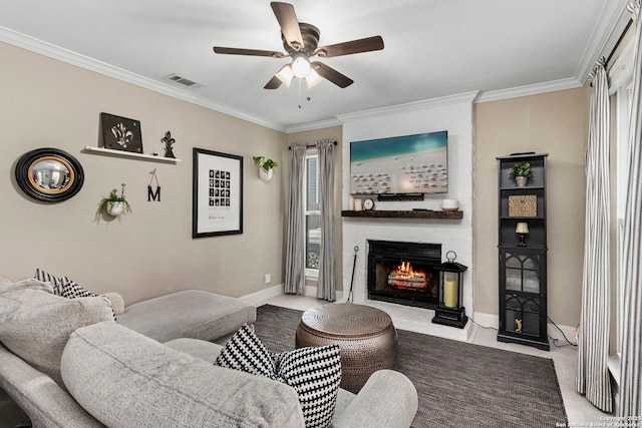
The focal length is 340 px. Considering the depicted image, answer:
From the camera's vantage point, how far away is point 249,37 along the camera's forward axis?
258cm

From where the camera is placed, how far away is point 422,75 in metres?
3.30

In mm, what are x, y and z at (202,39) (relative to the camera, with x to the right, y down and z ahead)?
(-917, -1347, 2611)

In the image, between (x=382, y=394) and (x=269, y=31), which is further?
(x=269, y=31)

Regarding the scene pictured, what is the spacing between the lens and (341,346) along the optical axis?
7.63 ft

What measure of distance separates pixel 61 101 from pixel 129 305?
1.87 meters

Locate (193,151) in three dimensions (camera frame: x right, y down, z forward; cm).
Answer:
(-147, -71, 388)

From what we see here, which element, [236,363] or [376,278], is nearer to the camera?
[236,363]

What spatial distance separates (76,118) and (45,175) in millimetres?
560

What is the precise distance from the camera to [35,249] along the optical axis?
2660mm

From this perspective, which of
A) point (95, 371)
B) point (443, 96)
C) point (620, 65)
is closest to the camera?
point (95, 371)

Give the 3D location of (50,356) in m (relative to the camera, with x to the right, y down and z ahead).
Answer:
(-1.00, 0.53, 1.26)

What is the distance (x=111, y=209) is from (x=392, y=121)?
3276 millimetres

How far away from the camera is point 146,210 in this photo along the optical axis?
343 centimetres

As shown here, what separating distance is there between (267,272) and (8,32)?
3.62 metres

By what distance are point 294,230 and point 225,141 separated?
1.60m

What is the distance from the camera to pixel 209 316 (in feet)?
9.07

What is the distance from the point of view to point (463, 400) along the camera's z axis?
2.35 meters

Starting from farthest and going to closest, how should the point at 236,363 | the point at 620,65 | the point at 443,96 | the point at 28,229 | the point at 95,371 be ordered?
the point at 443,96 → the point at 28,229 → the point at 620,65 → the point at 236,363 → the point at 95,371

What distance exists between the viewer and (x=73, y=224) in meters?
2.87

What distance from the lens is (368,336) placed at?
2379mm

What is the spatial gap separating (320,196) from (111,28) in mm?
3075

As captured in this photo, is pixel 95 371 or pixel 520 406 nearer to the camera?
pixel 95 371
